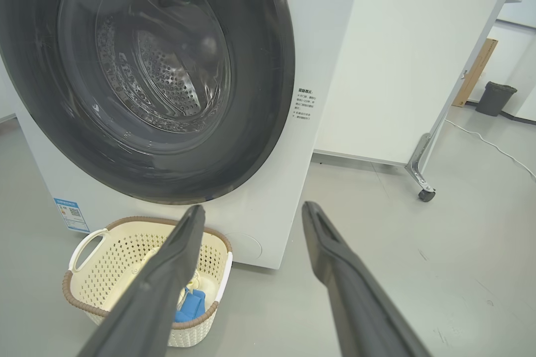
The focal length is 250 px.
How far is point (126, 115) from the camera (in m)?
0.483
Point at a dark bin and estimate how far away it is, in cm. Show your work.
Location: (499, 92)
Endpoints: (483, 94), (505, 104)
Span in pixels = √((505 - 483)² + (104 - 94)²) = 24 px
Actual span ≈ 24.3 cm
Distance from the camera = focal length × actual span / span in pixels = 250 × 24.3 / 24 = 253.1 cm
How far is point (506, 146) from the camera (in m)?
1.746
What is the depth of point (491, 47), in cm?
237.9
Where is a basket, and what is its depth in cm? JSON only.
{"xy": [133, 234], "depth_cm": 58.1}
